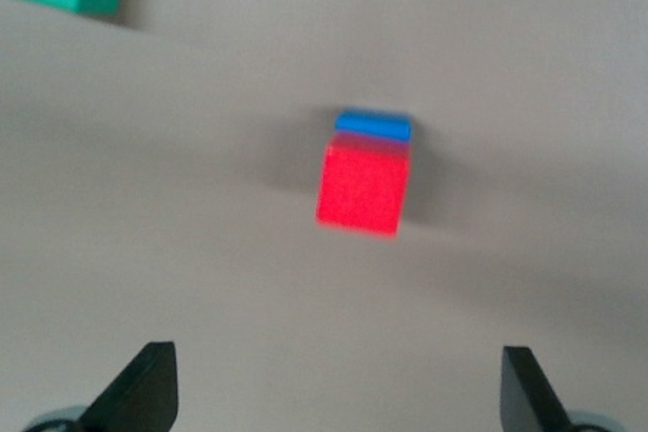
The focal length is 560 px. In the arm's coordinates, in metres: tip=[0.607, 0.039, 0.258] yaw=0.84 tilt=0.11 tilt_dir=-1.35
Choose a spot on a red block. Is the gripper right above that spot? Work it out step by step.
Red block: pixel (366, 169)
Where the gripper would land: (377, 204)
Offset right in the image: about -0.006 m
Offset up in the image: about 0.022 m
Image right, in the arm's axes = (cos(yaw), sin(yaw)) = (cos(0.84), sin(0.84)) = (0.667, 0.745)
Image up, in the arm's axes = (-sin(yaw), cos(yaw)) = (-0.745, 0.667)
Move = offset right * image right + offset up * image up = -0.006 * (0.667, 0.745) + 0.022 * (-0.745, 0.667) = (-0.020, 0.010) m
Target = tip + move = (0.607, 0.039) + (-0.020, 0.010) = (0.587, 0.049) m
Distance to move = sqrt((-0.020)^2 + 0.010^2) = 0.022 m
Lined up (within 0.02 m)? 0.022 >= 0.02, so no
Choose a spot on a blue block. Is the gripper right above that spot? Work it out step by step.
Blue block: pixel (388, 126)
Where the gripper would land: (377, 204)
Offset right in the image: about 0.003 m
Offset up in the image: about 0.037 m
Image right, in the arm's axes = (cos(yaw), sin(yaw)) = (cos(0.84), sin(0.84)) = (0.667, 0.745)
Image up, in the arm's axes = (-sin(yaw), cos(yaw)) = (-0.745, 0.667)
Move = offset right * image right + offset up * image up = 0.003 * (0.667, 0.745) + 0.037 * (-0.745, 0.667) = (-0.026, 0.027) m
Target = tip + move = (0.607, 0.039) + (-0.026, 0.027) = (0.581, 0.066) m
Distance to move = sqrt((-0.026)^2 + 0.027^2) = 0.037 m
Lined up (within 0.02 m)? 0.037 >= 0.02, so no
